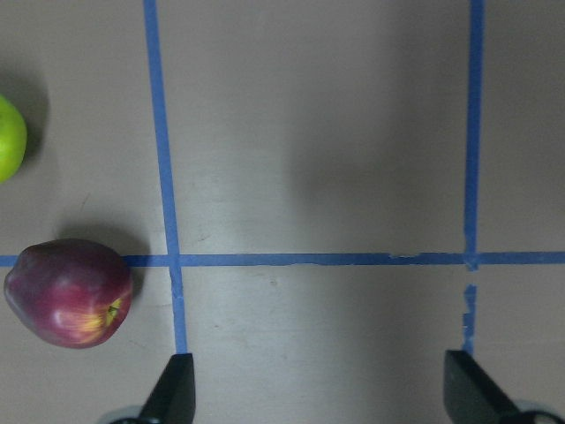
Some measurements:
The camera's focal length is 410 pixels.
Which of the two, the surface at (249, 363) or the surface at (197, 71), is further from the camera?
The surface at (249, 363)
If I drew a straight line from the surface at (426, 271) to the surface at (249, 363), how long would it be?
About 6.1 inches
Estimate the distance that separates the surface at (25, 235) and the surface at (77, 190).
About 2.2 inches
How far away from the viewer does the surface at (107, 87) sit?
About 11.0 inches
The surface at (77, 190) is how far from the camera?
About 11.6 inches
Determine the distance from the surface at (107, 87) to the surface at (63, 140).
About 2.0 inches
